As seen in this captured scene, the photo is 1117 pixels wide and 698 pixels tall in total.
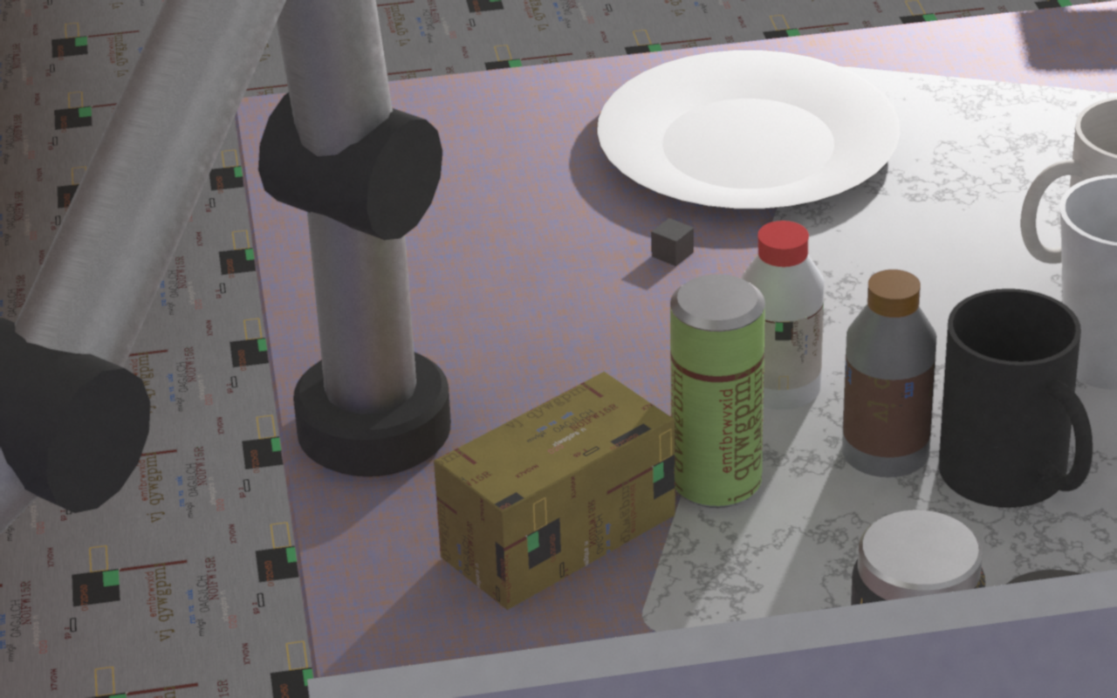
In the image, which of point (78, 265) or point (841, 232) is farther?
point (841, 232)

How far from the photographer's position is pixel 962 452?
5.198ft

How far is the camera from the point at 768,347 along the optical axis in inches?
64.93

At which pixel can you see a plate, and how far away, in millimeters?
(749, 129), 1930 millimeters

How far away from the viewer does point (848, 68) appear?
6.570 ft

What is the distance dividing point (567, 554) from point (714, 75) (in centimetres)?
54.3

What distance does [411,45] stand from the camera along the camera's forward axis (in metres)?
3.932

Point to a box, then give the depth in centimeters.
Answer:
(555, 489), 151.2 centimeters

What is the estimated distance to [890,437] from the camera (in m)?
1.601

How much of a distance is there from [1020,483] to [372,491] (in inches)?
14.86

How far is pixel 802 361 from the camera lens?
1656mm

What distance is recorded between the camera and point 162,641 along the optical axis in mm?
2919

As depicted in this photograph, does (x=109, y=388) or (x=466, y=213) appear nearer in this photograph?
(x=109, y=388)

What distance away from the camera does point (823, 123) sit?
1.934 meters

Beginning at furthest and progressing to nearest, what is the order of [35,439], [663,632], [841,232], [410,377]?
[841,232]
[410,377]
[35,439]
[663,632]

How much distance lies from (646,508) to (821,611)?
556mm

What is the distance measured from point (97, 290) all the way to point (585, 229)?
603mm

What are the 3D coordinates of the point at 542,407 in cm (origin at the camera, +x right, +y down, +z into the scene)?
(-0.9, 3.3, 156.4)

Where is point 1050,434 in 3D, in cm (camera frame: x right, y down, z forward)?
(28.0, 4.9, 156.8)
